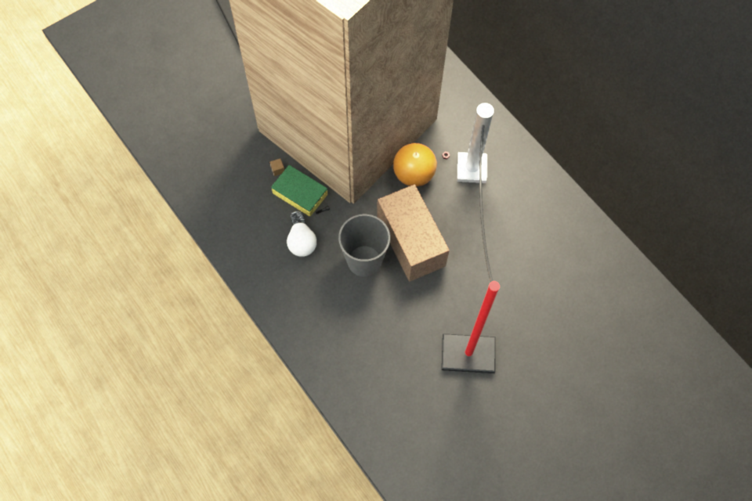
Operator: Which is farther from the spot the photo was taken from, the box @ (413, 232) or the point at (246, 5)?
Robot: box @ (413, 232)
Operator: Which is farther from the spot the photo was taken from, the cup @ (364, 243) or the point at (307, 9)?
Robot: cup @ (364, 243)
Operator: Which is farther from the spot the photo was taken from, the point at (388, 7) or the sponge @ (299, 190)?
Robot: sponge @ (299, 190)
